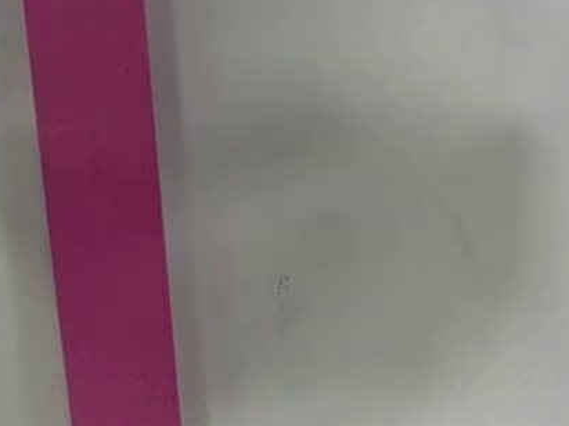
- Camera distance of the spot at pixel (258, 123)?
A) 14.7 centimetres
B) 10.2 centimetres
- A
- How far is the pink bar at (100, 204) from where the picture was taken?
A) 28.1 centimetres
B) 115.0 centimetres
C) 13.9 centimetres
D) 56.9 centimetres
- C
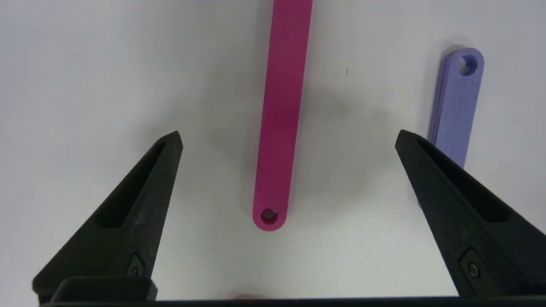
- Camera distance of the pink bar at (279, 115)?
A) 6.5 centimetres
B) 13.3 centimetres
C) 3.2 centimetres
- B
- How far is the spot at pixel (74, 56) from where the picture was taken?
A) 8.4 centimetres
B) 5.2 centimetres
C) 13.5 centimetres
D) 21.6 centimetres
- C
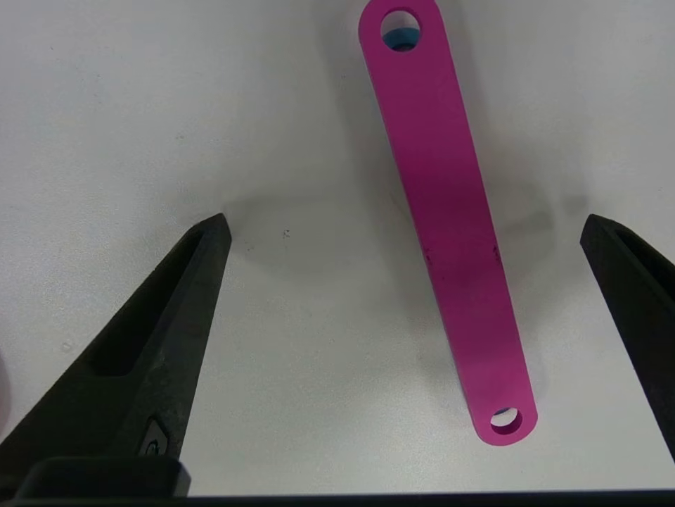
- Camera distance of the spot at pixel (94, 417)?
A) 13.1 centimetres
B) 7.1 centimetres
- B
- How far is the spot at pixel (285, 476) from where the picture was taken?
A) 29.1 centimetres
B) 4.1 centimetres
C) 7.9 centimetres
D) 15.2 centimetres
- D
